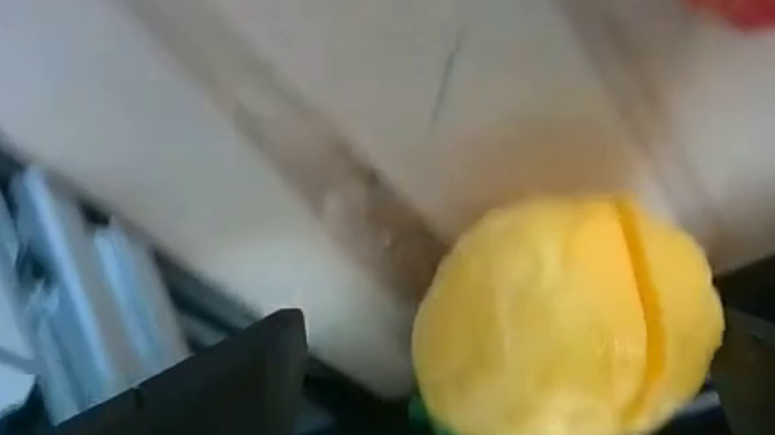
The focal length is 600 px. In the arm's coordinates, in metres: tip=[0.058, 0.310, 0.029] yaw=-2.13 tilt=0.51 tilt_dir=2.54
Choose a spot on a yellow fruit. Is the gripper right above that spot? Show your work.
Yellow fruit: pixel (568, 325)
Going straight down, the gripper lands at: (525, 333)
Offset right in the picture: about 0.006 m
Offset up in the picture: about 0.011 m
Picture right, in the arm's axes = (cos(yaw), sin(yaw)) = (cos(-2.13), sin(-2.13)) = (-0.531, -0.848)
Picture up, in the arm's axes = (-sin(yaw), cos(yaw)) = (0.848, -0.531)
Move = offset right * picture right + offset up * picture up = 0.006 * (-0.531, -0.848) + 0.011 * (0.848, -0.531) = (0.006, -0.011) m
Goal = tip + move = (0.058, 0.310) + (0.006, -0.011) = (0.064, 0.299) m
Length of the move = sqrt(0.006^2 + (-0.011)^2) = 0.013 m
Lined up (within 0.02 m)? 0.013 < 0.02, so yes
